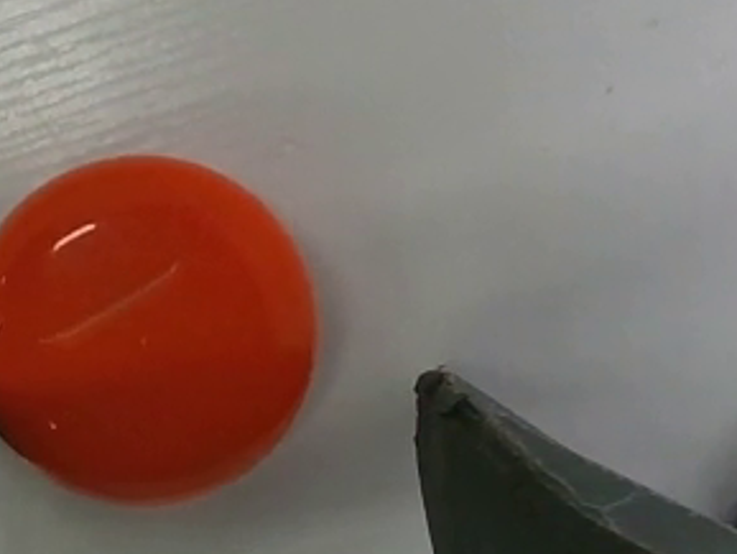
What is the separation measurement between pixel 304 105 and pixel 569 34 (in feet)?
0.135

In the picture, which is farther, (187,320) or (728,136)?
(728,136)

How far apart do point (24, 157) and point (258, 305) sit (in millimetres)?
43

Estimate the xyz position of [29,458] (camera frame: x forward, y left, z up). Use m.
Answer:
(0.134, 0.047, -0.025)

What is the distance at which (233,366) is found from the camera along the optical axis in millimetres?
133

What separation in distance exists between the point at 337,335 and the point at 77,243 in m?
0.043

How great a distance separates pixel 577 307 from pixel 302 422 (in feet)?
0.150

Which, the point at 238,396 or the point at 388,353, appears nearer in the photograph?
the point at 238,396

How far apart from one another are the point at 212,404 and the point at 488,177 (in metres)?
0.055

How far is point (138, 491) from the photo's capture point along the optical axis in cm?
13.4

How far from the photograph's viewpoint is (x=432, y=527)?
143 millimetres

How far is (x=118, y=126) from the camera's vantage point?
0.477 feet

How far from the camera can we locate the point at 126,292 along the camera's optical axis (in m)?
0.131

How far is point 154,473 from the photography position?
0.133 m

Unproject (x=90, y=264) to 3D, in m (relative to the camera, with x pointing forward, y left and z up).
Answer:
(0.130, 0.037, 0.002)

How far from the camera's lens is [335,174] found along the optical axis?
0.151m

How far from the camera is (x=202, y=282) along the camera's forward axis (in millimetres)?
132

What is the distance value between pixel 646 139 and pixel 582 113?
0.011m

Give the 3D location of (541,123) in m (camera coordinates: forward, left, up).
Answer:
(0.156, -0.025, 0.023)

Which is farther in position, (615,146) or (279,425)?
(615,146)

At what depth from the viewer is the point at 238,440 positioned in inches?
5.30
